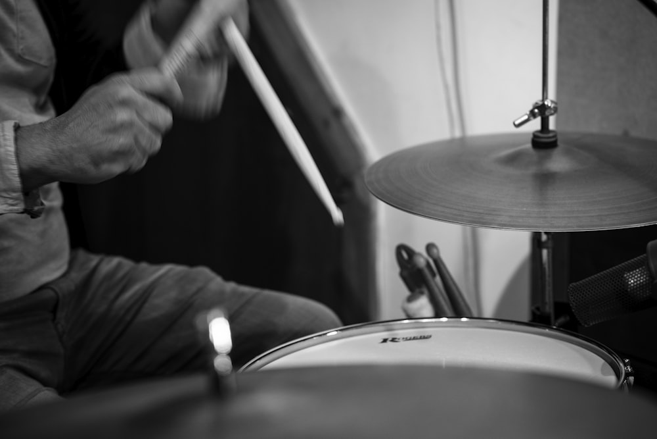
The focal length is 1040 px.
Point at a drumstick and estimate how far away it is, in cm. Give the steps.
Pixel: (259, 85)
Endpoints: (190, 16), (343, 223)
Size in the image = sqrt((343 - 190)**2 + (223 - 16)**2) = 257 px
True size ~ 24.3 cm
Depth = focal length * true size / size in the image = 1040 * 24.3 / 257 = 98.3 cm
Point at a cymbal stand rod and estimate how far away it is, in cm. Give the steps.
Pixel: (546, 277)
Endpoints: (545, 232), (550, 324)
Size in the image = sqrt((550 - 545)**2 + (324 - 232)**2) = 92 px
True size ~ 10.1 cm
Depth = focal length * true size / size in the image = 1040 * 10.1 / 92 = 114.2 cm
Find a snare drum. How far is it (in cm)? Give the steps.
Pixel: (456, 349)
Endpoints: (251, 360), (622, 360)
Size in the image = 622 - 251 = 371 px
True size ~ 35.3 cm
Depth = focal length * true size / size in the image = 1040 * 35.3 / 371 = 99.0 cm
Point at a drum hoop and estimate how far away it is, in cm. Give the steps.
Pixel: (449, 322)
Endpoints: (244, 364), (623, 362)
Size in the image = sqrt((623 - 244)**2 + (364 - 362)**2) = 379 px
True size ~ 36.2 cm
Depth = focal length * true size / size in the image = 1040 * 36.2 / 379 = 99.3 cm
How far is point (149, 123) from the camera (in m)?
0.974
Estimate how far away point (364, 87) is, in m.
1.460
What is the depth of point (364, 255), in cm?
154.4
